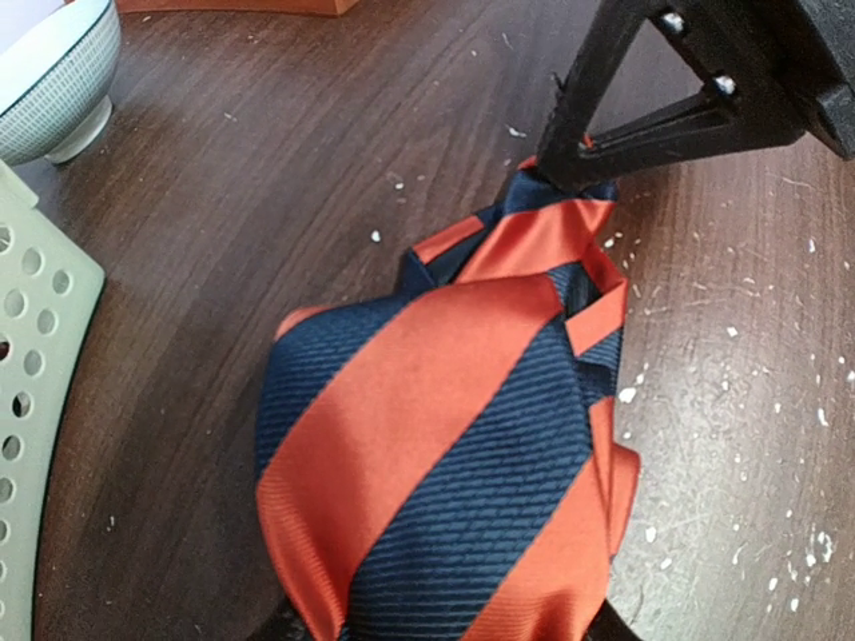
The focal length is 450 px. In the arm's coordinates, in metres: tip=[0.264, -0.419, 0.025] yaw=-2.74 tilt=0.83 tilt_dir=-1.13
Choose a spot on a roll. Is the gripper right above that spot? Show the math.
Roll: at (454, 426)
Spot straight below the gripper: (444, 563)
Error right in the image ≈ 0.004 m
Error up in the image ≈ 0.025 m
Image right, in the arm's axes = (cos(yaw), sin(yaw)) = (cos(-2.74), sin(-2.74)) = (-0.920, -0.391)
Image up, in the arm's axes = (-sin(yaw), cos(yaw)) = (0.391, -0.920)
Move = error right · image right + error up · image up = 0.004 · (-0.920, -0.391) + 0.025 · (0.391, -0.920) = (0.006, -0.025) m
Target = tip + move = (0.264, -0.419) + (0.006, -0.025) = (0.270, -0.444) m
Distance to move = √(0.006² + (-0.025)²) = 0.026 m
Lined up (within 0.02 m)? 0.026 ≥ 0.02, so no
